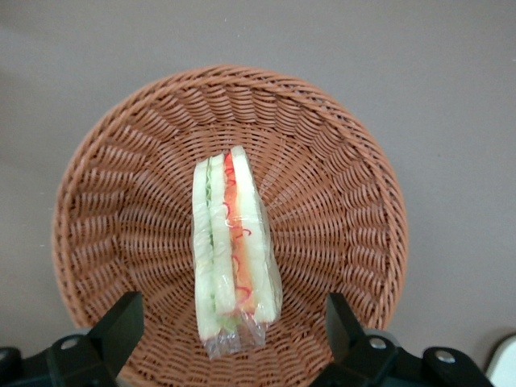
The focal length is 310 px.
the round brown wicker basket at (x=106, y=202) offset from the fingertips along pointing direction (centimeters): 12.3
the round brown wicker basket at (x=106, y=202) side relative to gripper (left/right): left
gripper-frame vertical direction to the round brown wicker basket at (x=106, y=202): up
